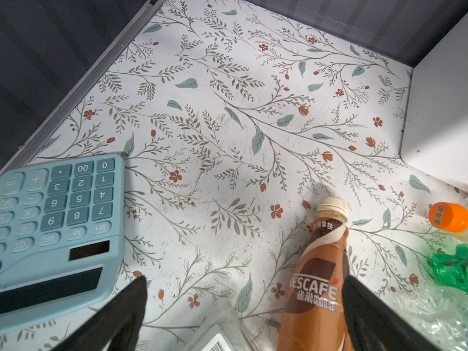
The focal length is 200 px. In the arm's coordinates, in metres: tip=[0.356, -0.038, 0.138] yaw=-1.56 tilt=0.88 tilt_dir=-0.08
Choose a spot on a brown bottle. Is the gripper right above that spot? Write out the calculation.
Brown bottle: at (315, 282)
Going straight down, the gripper lands at: (229, 277)
Gap right in the picture ≈ 0.073 m
Gap up in the picture ≈ -0.004 m
Picture right, in the arm's axes = (cos(yaw), sin(yaw)) = (cos(-1.56), sin(-1.56)) = (0.011, -1.000)
Picture up, in the arm's axes = (-sin(yaw), cos(yaw)) = (1.000, 0.011)
Move = gap right × picture right + gap up × picture up = 0.073 × (0.011, -1.000) + (-0.004) × (1.000, 0.011) = (-0.003, -0.073) m
Goal = tip + move = (0.356, -0.038) + (-0.003, -0.073) = (0.353, -0.111) m
Length of the move = √((-0.003)² + (-0.073)²) = 0.073 m
Lined up (within 0.02 m)? 0.073 ≥ 0.02, so no
